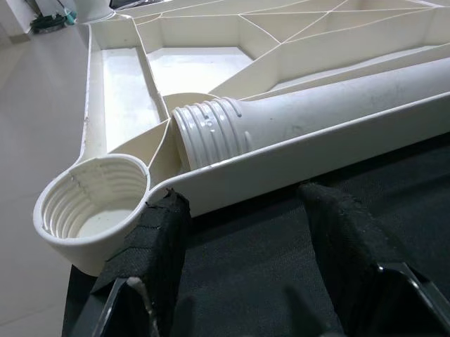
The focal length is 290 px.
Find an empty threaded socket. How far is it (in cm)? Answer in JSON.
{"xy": [92, 203], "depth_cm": 16.5}
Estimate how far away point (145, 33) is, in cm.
37.2
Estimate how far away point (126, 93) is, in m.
0.292
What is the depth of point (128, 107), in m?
0.269
